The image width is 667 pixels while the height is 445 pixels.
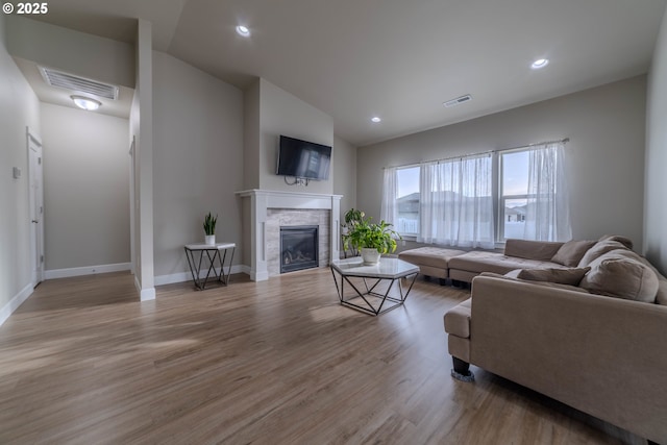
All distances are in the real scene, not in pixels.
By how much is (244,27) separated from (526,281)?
403 centimetres

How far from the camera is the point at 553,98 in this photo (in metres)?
4.12

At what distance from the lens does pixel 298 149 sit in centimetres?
480

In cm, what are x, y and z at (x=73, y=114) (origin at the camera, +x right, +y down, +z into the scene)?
(-426, -177, 438)

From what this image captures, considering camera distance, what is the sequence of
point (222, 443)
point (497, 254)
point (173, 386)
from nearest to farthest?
point (222, 443)
point (173, 386)
point (497, 254)

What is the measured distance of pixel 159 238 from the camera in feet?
13.3

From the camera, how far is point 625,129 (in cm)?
359

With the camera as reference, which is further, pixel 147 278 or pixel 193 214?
pixel 193 214

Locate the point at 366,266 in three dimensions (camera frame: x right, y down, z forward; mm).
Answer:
(393, 524, 3207)

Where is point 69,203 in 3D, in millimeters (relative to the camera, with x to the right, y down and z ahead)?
(-4361, -310, 4418)

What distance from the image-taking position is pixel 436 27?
3.02 meters

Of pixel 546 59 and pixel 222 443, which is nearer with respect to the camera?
pixel 222 443

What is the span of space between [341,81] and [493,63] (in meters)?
2.13

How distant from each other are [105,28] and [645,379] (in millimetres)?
5706

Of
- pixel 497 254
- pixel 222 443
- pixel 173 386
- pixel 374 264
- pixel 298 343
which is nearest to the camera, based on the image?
pixel 222 443

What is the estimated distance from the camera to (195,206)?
4391 millimetres

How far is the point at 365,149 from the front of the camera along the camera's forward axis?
689cm

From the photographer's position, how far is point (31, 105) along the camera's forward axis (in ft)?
12.0

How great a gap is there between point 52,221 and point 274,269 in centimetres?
360

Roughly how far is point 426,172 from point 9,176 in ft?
20.1

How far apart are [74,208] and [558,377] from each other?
640 centimetres

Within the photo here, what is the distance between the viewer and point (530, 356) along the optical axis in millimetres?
1551

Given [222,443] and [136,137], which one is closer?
[222,443]
